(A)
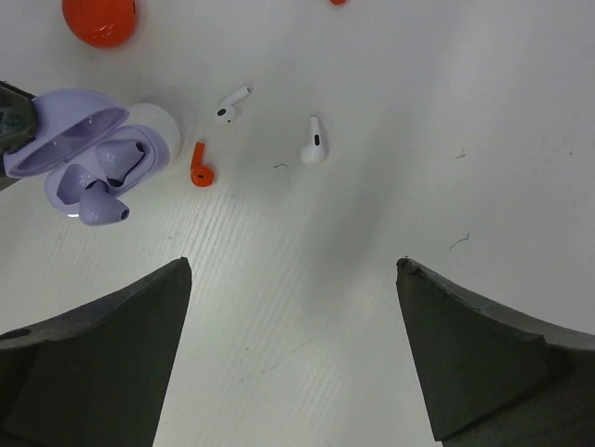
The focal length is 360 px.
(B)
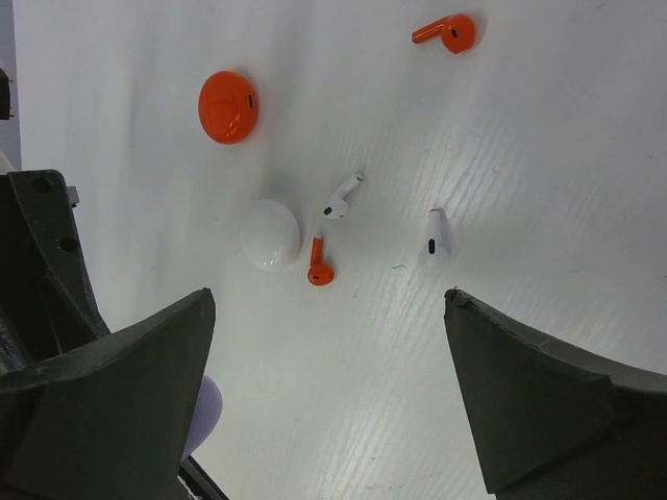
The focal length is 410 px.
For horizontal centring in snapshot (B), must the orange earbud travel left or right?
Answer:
Left.
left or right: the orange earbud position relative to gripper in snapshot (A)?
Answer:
Left.
